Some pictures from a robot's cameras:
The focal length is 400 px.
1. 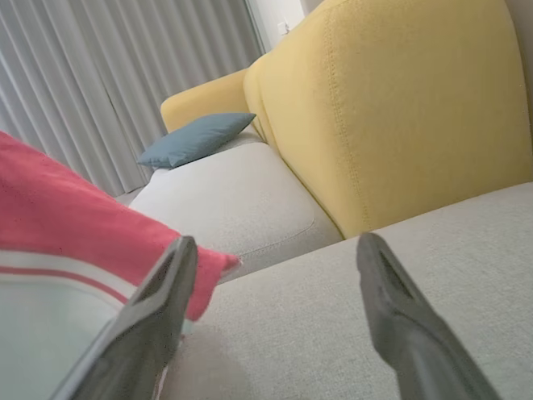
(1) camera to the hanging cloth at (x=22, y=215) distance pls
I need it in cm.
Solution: 21.6 centimeters
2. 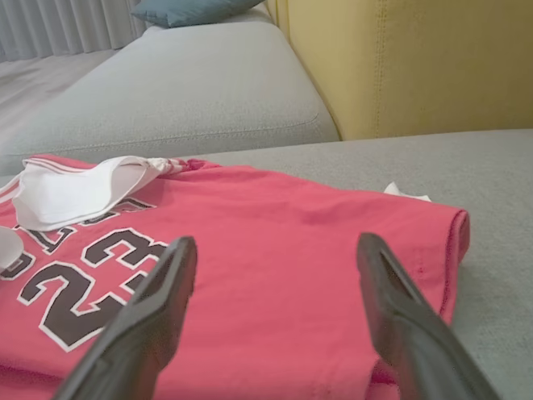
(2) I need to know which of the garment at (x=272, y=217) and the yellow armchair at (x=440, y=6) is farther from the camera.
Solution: the yellow armchair
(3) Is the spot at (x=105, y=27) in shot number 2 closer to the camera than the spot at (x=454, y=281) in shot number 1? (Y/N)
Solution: N
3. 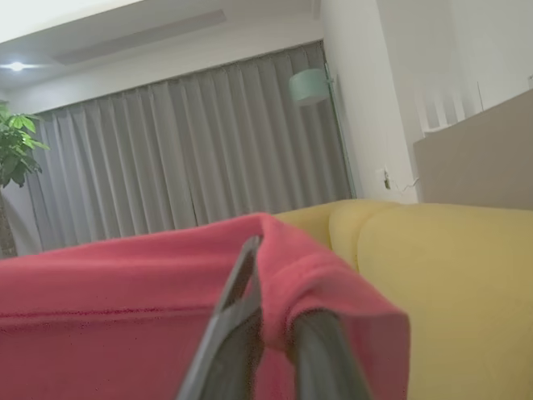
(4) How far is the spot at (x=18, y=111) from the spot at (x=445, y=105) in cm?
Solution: 380.5 centimeters
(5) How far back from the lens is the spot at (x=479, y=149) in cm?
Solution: 100.1 centimeters
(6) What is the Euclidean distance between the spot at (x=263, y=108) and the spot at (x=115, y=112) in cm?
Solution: 138.7 centimeters
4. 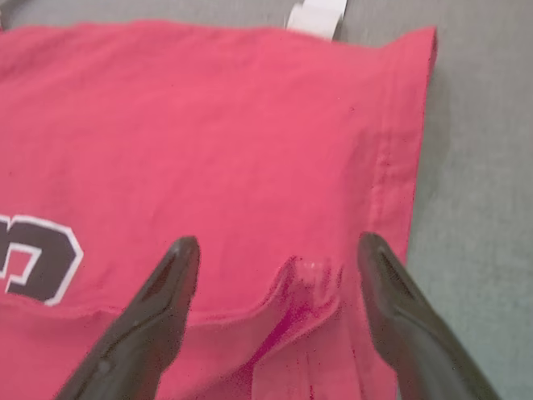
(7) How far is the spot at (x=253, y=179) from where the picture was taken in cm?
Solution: 17.8 centimeters
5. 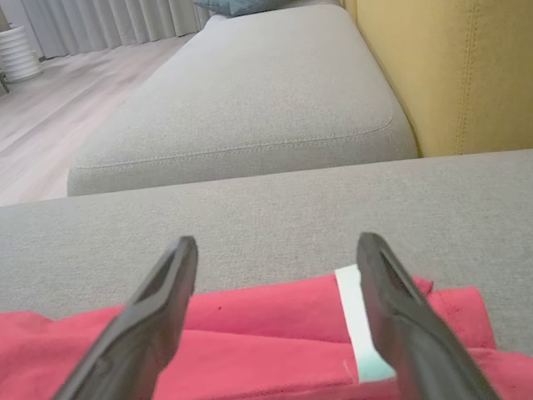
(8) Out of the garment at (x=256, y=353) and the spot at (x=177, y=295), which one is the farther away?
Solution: the garment at (x=256, y=353)
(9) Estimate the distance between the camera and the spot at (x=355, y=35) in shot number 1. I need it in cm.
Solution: 54.3 centimeters
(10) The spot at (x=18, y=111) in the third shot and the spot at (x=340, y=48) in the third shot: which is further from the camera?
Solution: the spot at (x=18, y=111) in the third shot
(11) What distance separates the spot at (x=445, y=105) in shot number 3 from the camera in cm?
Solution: 151.0 centimeters
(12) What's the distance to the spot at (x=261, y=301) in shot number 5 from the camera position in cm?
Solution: 20.2 centimeters
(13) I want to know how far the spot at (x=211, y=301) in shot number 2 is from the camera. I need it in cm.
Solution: 21.9 centimeters
